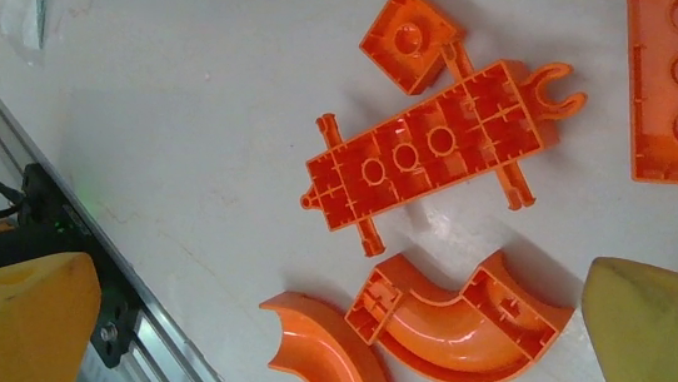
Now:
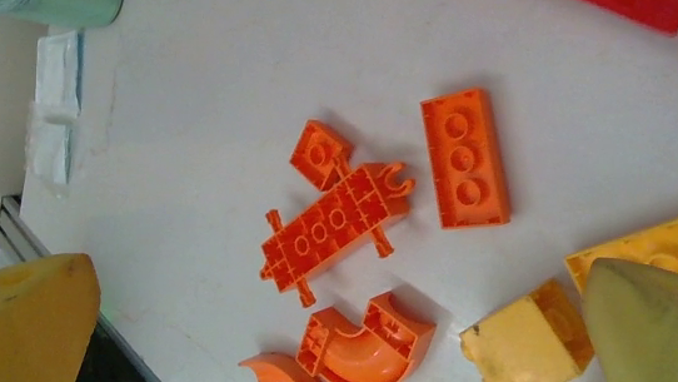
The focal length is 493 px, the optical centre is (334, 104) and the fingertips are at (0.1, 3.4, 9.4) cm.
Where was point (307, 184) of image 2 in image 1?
[386, 82]
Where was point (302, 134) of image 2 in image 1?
[385, 5]
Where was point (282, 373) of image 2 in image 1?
[319, 328]
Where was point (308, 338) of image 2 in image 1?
[366, 295]
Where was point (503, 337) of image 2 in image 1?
out of view
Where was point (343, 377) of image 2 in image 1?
[413, 352]
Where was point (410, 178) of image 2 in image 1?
[581, 91]
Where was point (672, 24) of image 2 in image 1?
out of view
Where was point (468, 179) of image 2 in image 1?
out of view
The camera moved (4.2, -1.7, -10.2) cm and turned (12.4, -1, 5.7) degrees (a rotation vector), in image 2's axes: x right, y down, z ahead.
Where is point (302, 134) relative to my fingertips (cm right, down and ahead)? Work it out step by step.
Same point in image 1: (385, 5)
Lens distortion: small
With the camera's turn undone = (385, 5) rotated by (-12.4, 1, -5.7) degrees = (388, 108)
Shift in x = 388 − 302 = 86 px
Pixels from centre = 388 − 334 = 54 px
Depth = (focal length × move right − pixels from centre × move ahead) / shift = (493 × 4.2 − 54 × (-10.2)) / 86 = (2070.6 − (-550.8)) / 86 = 2621.4 / 86 = 30.5 cm
Right of the camera = (x − centre x) × depth / focal length = (302 − 334) × 30.5 / 493 = -2.0 cm
Down from the camera = (y − centre y) × depth / focal length = (134 − 104) × 30.5 / 493 = 1.9 cm
Offset = (right, down, depth) − fingertips = (-2.0, 1.9, 30.5) − (0.1, 3.4, 9.4) = (-2.1, -1.5, 21.1) cm
Would closing now pinch that exact spot? no
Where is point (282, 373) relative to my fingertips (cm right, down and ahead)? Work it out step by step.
Same point in image 1: (319, 328)
Lens distortion: small
With the camera's turn undone = (319, 328) rotated by (-12.4, 1, -5.7) degrees = (357, 473)
Shift in y = 473 − 373 = 100 px
Pixels from centre = 473 − 104 = 369 px
Depth = (focal length × move down − pixels from centre × move ahead) / shift = (493 × (-1.7) − 369 × (-10.2)) / 100 = (-838.1 − (-3763.8)) / 100 = 2925.7 / 100 = 29.3 cm
Right of the camera ≈ -3.1 cm
Down from the camera ≈ 16.2 cm
Offset = (right, down, depth) − fingertips = (-3.1, 16.2, 29.3) − (0.1, 3.4, 9.4) = (-3.2, 12.8, 19.9) cm
Would closing now pinch that exact spot? no
